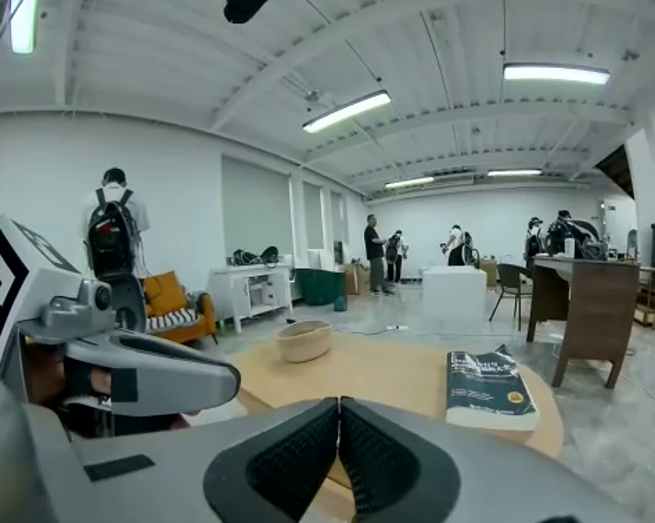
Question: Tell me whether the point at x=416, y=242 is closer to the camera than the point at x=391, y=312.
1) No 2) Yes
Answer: 1

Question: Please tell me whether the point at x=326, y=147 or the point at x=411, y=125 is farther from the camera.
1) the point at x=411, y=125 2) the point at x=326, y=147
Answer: 2

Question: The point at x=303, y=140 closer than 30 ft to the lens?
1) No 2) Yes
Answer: 2

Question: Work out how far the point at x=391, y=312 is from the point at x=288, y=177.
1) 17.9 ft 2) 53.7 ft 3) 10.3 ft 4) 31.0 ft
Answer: 3

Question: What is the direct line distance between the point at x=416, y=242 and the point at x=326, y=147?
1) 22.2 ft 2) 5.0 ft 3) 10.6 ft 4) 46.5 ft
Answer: 3

